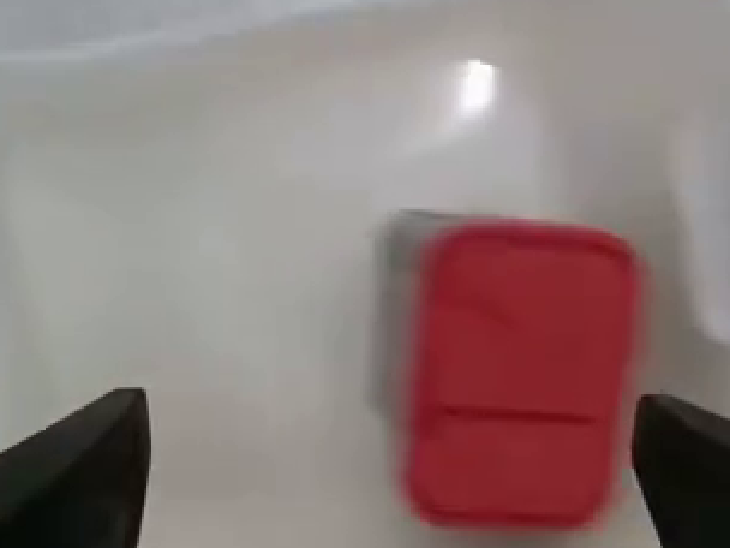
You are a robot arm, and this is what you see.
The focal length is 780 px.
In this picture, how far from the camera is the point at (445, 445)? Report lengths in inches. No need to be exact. 6 inches.
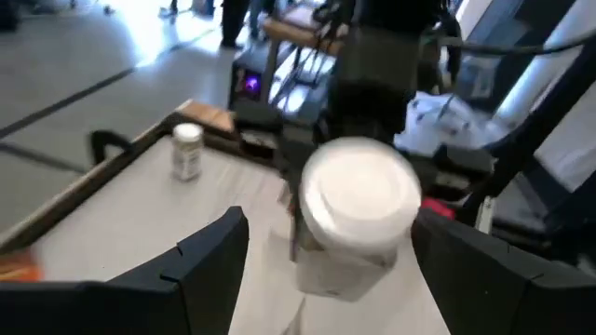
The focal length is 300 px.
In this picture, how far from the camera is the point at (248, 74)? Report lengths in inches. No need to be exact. 83 inches.
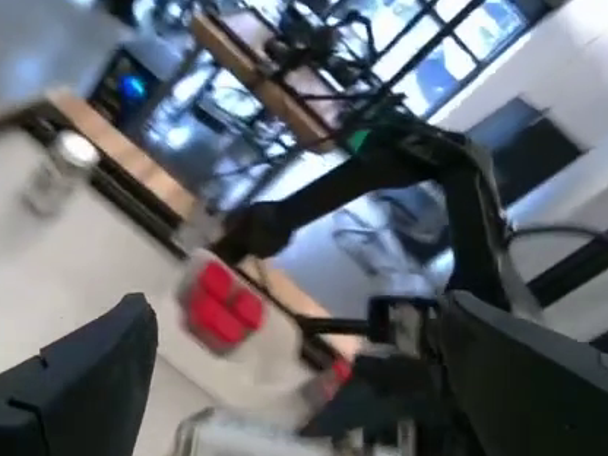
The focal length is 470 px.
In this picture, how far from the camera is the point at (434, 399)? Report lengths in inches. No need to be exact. 10 inches.
